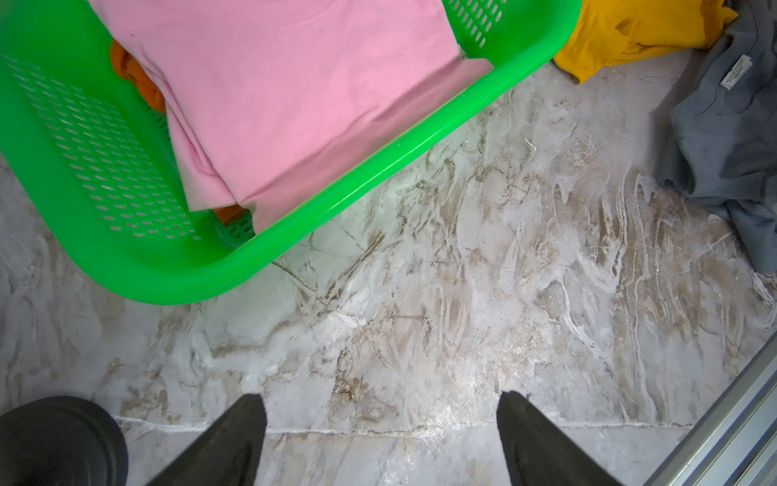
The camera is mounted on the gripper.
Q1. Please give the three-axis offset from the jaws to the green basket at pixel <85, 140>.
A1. left 20.3 centimeters / up 6.8 centimeters / forward 13.4 centimeters

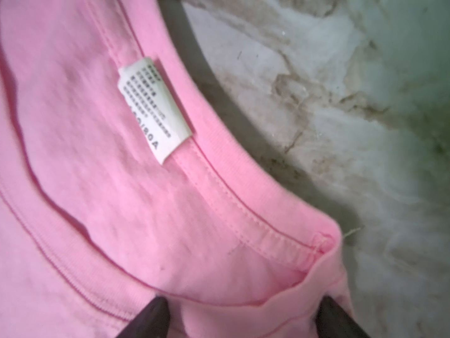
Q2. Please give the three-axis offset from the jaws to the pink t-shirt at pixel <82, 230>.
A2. left 7.0 centimeters / up 3.2 centimeters / forward 1.1 centimeters

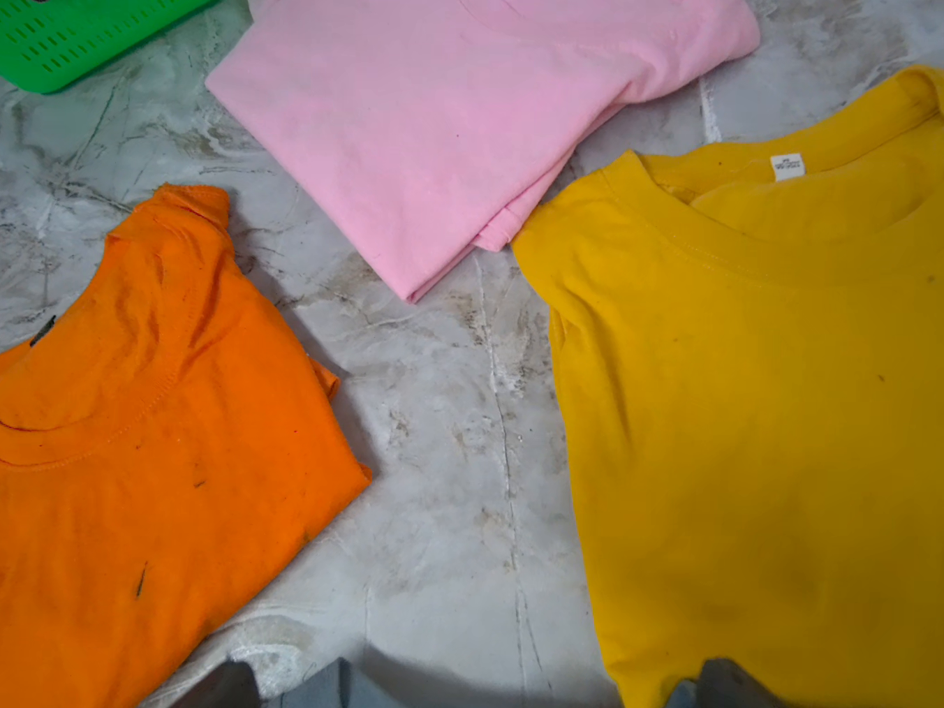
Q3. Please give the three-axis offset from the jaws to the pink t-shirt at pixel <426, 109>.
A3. left 3.3 centimeters / up 11.5 centimeters / forward 25.7 centimeters

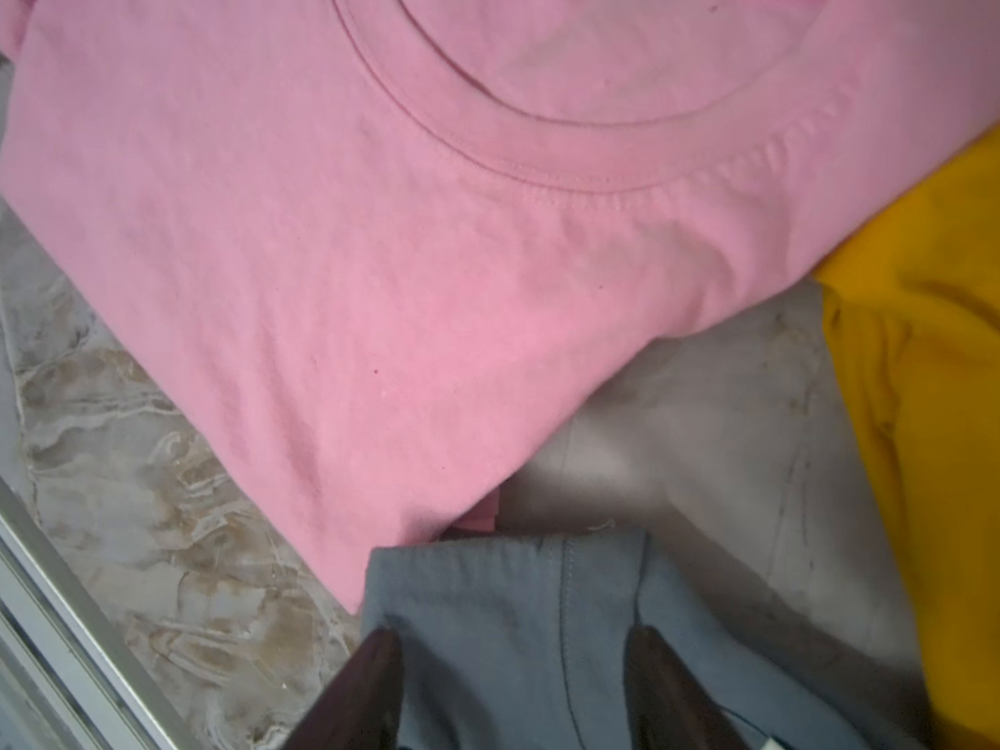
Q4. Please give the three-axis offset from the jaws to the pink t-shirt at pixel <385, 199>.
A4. left 4.4 centimeters / up 7.2 centimeters / forward 9.7 centimeters

